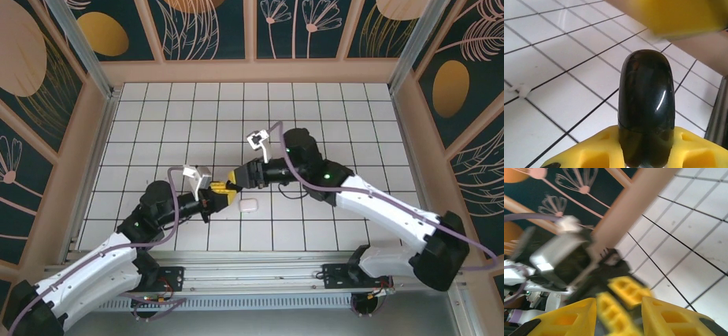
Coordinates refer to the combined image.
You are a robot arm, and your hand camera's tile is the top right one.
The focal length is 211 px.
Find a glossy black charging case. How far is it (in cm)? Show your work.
Location: (645, 110)
Edge pixels: (618, 110), (675, 110)
Span in pixels = 675 - 618 = 57 px
Actual span ≈ 2.0 cm
Distance from the camera = focal length · actual span / span in pixels = 211 · 2.0 / 57 = 7.4 cm
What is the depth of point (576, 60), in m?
0.459
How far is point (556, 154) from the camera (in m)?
0.289
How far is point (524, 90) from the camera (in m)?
0.336
